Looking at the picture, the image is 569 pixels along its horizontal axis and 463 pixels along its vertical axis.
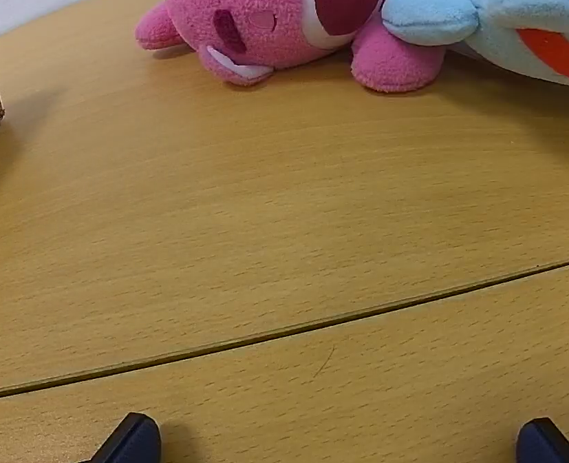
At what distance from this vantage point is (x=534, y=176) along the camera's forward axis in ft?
0.59

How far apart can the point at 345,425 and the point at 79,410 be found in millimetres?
86

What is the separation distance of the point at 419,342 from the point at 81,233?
0.486 feet

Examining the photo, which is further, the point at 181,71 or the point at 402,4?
the point at 181,71

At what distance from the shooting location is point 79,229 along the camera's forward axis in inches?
7.01

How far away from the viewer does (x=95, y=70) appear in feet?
1.06

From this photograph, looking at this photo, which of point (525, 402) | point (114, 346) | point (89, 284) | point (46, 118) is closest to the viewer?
point (525, 402)

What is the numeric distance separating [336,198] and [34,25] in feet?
2.37

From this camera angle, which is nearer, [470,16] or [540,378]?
[540,378]

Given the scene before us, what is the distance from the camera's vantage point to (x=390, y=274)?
0.14 metres

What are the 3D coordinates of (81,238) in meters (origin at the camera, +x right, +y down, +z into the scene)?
(-0.091, 0.001, 0.174)

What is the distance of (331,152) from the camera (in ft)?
0.65

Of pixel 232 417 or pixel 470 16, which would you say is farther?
pixel 470 16

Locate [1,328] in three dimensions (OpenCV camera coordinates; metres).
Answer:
(-0.119, 0.035, 0.144)

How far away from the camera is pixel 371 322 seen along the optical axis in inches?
5.18

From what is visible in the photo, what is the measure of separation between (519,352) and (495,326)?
1.3cm

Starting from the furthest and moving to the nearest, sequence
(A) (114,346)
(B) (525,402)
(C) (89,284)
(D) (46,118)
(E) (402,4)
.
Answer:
1. (D) (46,118)
2. (E) (402,4)
3. (C) (89,284)
4. (A) (114,346)
5. (B) (525,402)

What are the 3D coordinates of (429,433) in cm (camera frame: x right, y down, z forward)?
(4.1, 5.6, 10.4)

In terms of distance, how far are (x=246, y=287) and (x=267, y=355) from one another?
2.7cm

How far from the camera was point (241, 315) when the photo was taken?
0.452 ft

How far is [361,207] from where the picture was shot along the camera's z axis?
0.17 m

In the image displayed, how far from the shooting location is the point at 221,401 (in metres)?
0.12
